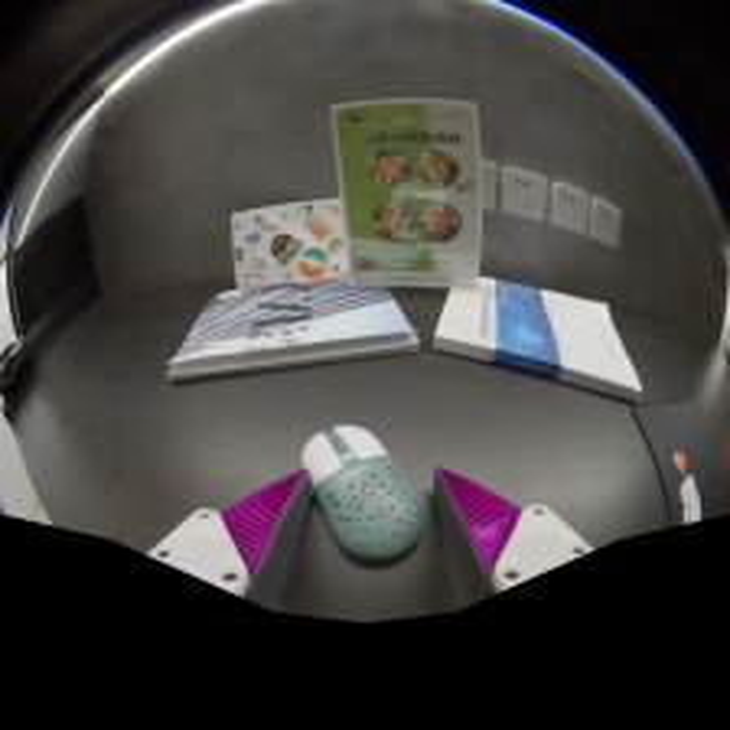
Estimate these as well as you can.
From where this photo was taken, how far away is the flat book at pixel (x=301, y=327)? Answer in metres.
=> 0.348m
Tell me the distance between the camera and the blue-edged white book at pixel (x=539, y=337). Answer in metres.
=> 0.308m
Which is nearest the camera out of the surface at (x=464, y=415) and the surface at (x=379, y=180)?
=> the surface at (x=464, y=415)
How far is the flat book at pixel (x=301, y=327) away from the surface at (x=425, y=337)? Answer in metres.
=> 0.155m
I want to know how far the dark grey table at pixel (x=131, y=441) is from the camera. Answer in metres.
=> 0.212m
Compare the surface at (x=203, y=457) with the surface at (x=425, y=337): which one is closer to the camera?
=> the surface at (x=203, y=457)
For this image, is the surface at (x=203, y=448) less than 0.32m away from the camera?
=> yes
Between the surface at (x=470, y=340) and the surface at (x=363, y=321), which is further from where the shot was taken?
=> the surface at (x=363, y=321)
